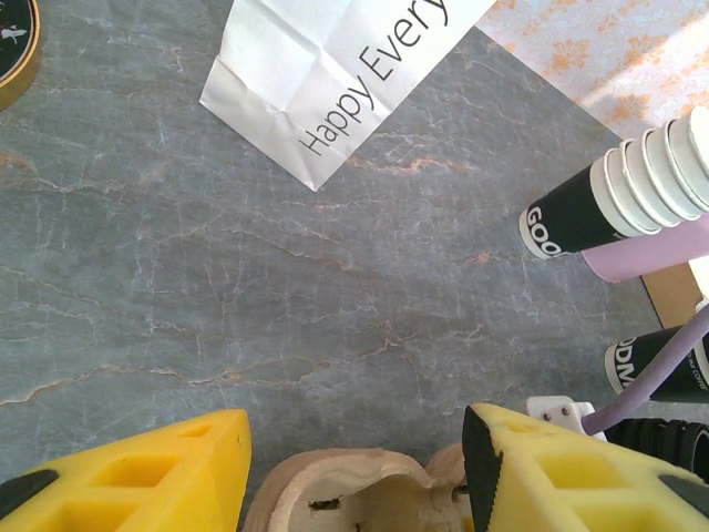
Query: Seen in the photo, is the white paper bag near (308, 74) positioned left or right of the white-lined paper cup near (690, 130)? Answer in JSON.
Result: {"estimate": "left"}
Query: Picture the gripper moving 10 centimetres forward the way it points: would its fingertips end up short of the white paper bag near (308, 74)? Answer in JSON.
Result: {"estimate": true}
